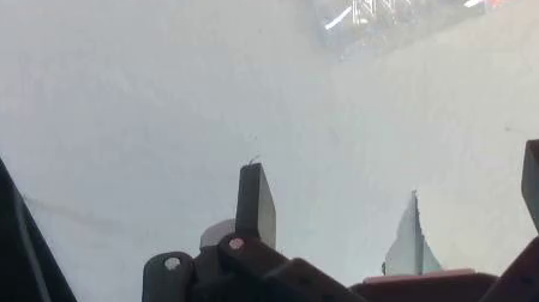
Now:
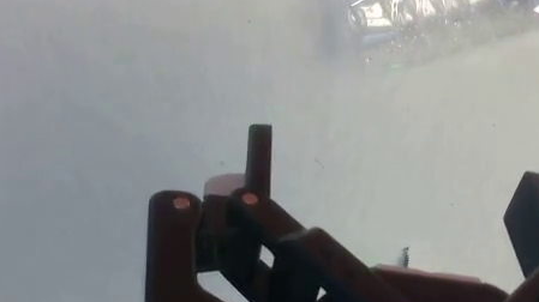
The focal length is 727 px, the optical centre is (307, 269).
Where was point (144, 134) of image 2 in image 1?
[194, 122]
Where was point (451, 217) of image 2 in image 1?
[447, 163]
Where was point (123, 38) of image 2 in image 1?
[168, 54]
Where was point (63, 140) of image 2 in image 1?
[136, 132]
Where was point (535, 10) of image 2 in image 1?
[465, 5]
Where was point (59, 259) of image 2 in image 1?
[145, 221]
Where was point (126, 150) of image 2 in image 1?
[183, 135]
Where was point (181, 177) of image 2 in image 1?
[227, 151]
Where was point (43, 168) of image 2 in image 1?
[125, 154]
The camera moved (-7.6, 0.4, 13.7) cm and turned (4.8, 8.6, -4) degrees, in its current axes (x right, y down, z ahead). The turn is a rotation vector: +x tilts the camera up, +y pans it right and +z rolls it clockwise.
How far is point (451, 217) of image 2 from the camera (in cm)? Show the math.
Match in image 1: (447, 163)
Lens distortion: small
With the camera's turn undone = (447, 163) rotated by (-4.8, -8.6, 4) degrees = (340, 232)
Parallax in x = 340 - 451 = -111 px
Pixels from centre = 340 - 307 = 33 px
Depth = (focal length * move right - pixels from centre * move ahead) / parallax = (727 * (-7.6) - 33 * 13.7) / (-111) = (-5525.2 - 452.1) / (-111) = -5977.3 / (-111) = 53.8 cm
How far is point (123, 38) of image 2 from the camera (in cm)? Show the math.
Match in image 1: (168, 54)
Lens distortion: small
With the camera's turn undone = (168, 54) rotated by (-4.8, -8.6, 4) degrees = (69, 99)
Parallax in y = 99 - 38 = 61 px
Pixels from centre = 99 - 269 = -170 px
Depth = (focal length * move down - pixels from centre * move ahead) / parallax = (727 * 0.4 - (-170) * 13.7) / 61 = (290.8 - (-2329)) / 61 = 2619.8 / 61 = 42.9 cm
